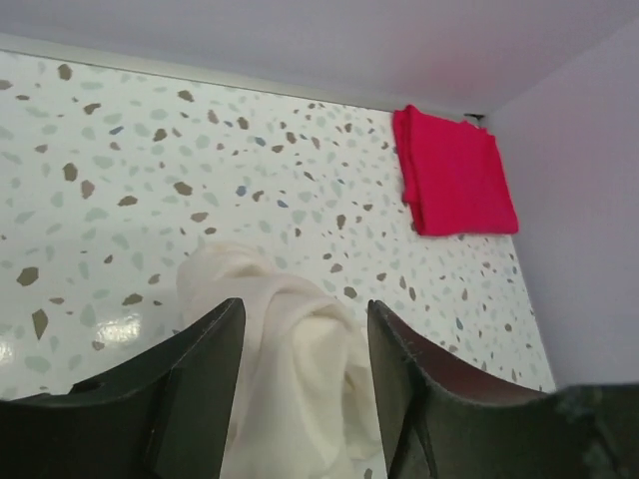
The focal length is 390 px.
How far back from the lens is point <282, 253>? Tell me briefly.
Maybe 496 millimetres.
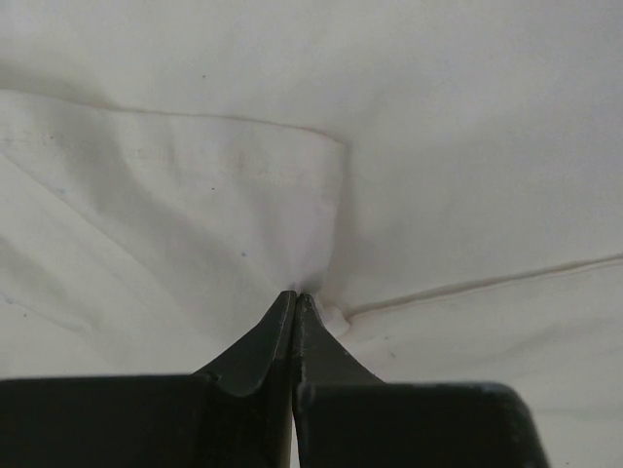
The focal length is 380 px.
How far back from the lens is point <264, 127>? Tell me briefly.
Maybe 149 millimetres.
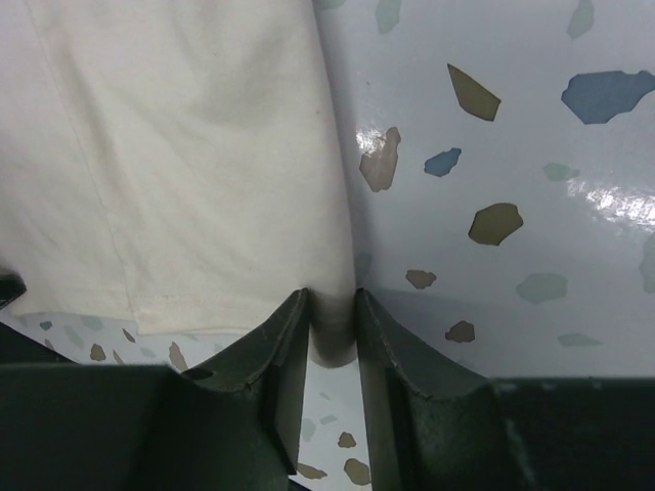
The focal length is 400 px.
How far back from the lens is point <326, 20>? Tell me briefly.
Maybe 115 millimetres.
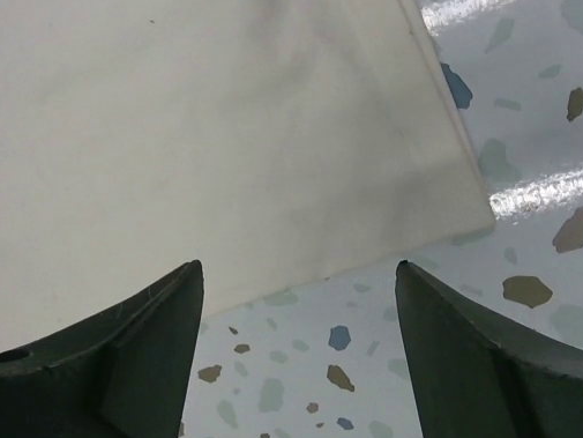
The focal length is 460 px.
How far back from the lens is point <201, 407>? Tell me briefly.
Maybe 291 millimetres.
